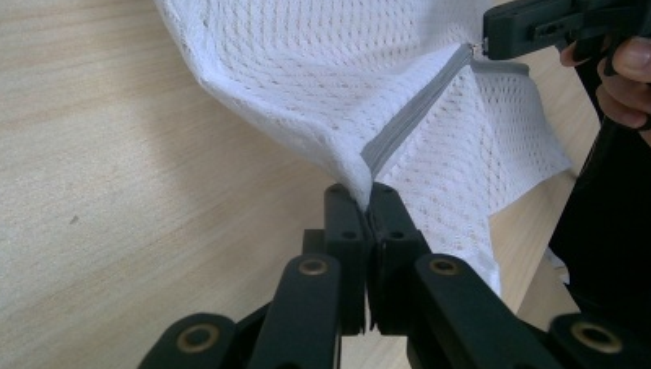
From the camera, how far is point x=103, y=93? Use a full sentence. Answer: From the viewpoint of this photo, point x=103, y=93 is 107 mm away.
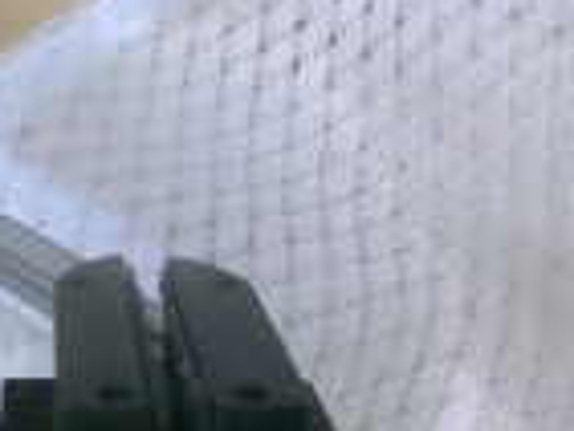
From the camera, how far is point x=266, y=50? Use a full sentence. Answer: From the viewpoint of this photo, point x=266, y=50 is 160 mm away.
